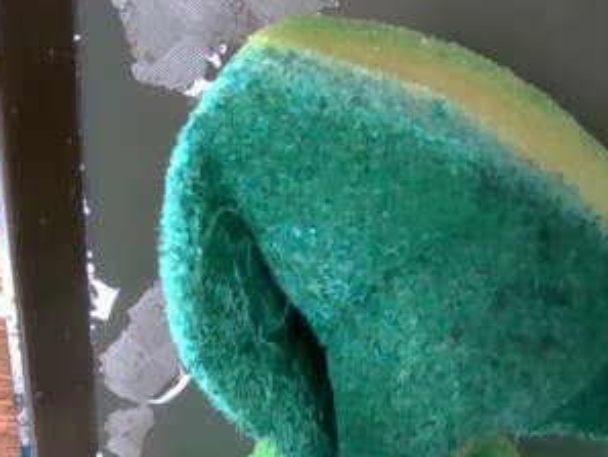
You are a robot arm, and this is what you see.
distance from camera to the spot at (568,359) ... 2.8 in
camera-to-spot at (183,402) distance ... 6.9 in
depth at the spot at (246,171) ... 2.7 in
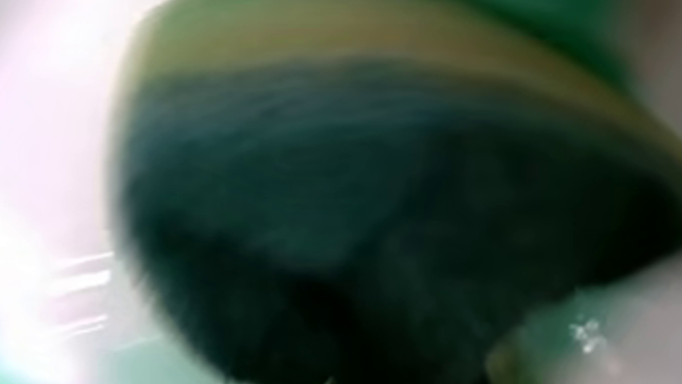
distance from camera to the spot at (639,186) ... 4.6 in
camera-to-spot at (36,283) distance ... 4.2 in
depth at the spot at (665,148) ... 4.5 in
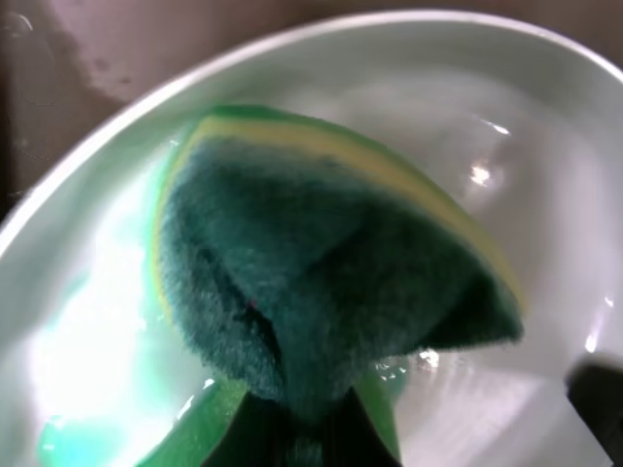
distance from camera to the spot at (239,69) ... 3.3 in
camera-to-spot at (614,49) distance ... 4.2 in
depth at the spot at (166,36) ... 3.1 in
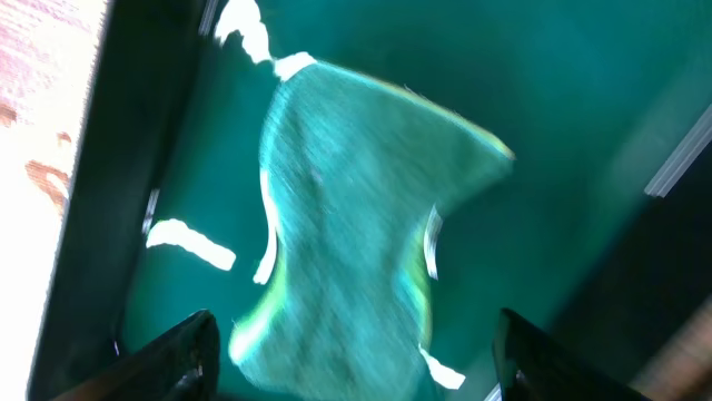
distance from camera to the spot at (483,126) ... 5.2 in
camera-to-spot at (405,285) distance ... 4.8 in
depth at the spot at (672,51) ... 4.8 in
